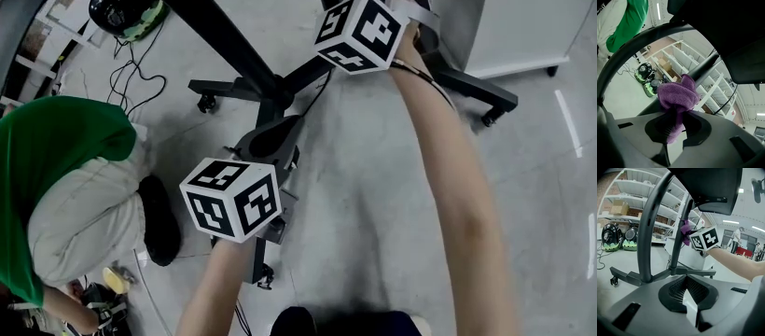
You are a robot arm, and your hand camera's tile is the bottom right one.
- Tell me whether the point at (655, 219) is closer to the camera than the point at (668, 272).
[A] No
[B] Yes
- [B] Yes
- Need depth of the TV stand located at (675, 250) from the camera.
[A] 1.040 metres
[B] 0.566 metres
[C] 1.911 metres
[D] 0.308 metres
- [D] 0.308 metres
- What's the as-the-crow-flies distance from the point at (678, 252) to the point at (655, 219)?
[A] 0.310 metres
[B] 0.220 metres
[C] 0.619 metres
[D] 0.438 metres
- [B] 0.220 metres
